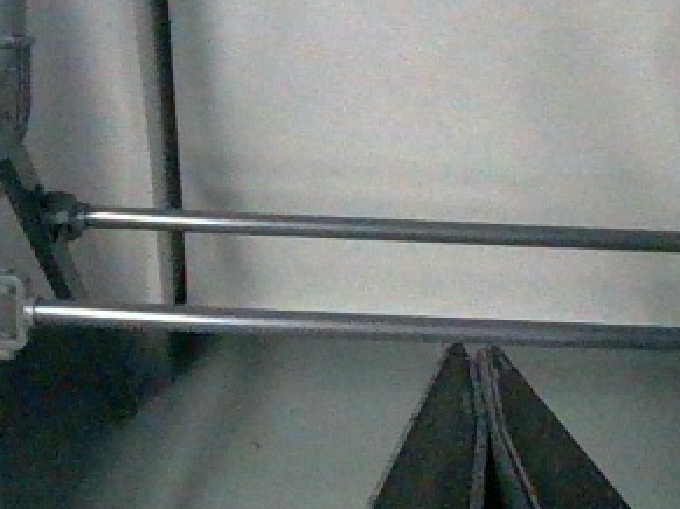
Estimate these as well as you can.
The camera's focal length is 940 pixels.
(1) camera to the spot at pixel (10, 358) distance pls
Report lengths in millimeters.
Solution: Around 1043 millimeters
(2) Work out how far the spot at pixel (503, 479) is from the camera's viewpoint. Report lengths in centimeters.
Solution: Around 8.2 centimeters
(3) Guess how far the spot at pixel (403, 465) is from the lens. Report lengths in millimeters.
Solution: Around 81 millimeters
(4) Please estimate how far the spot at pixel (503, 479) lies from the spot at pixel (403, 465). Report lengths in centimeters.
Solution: Around 0.9 centimeters
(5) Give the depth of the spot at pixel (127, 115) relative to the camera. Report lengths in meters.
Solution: Around 1.470 meters
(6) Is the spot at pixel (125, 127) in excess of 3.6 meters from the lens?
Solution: No
